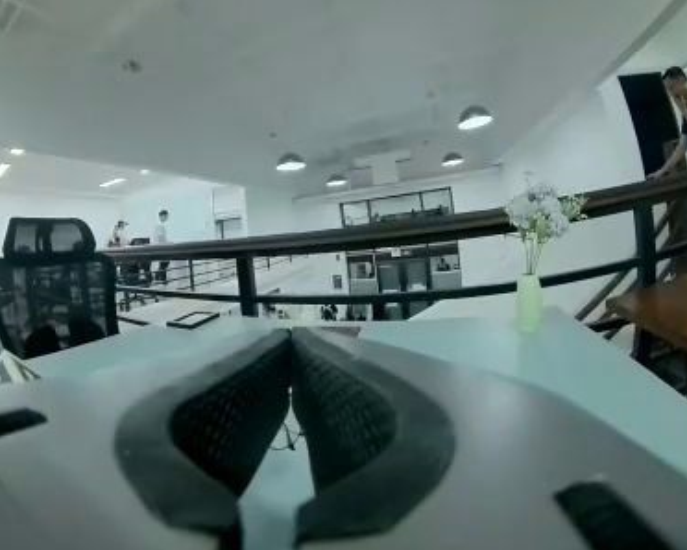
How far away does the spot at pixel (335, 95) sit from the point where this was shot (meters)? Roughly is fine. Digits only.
3.72

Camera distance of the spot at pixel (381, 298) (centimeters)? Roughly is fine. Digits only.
94

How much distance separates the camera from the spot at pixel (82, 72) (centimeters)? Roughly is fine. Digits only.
170

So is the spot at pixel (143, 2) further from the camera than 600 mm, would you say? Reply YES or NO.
YES

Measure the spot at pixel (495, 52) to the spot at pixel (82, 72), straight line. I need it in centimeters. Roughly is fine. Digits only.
549

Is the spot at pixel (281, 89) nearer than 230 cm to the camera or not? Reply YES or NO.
NO

